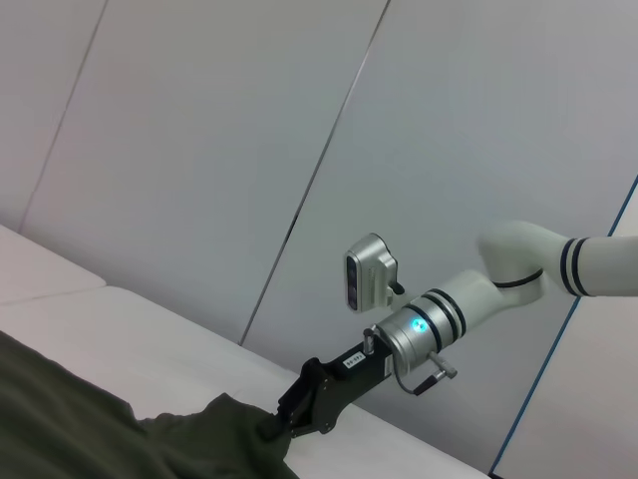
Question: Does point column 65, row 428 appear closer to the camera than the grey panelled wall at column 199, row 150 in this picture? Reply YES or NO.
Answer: YES

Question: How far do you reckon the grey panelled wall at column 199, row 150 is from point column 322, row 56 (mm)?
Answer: approx. 212 mm

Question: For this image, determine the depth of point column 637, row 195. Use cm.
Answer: approx. 75.0 cm

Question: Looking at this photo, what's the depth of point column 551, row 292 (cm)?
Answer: approx. 76.4 cm

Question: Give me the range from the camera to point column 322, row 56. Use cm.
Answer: approx. 81.4 cm

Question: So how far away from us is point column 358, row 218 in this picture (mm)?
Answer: approx. 810 mm

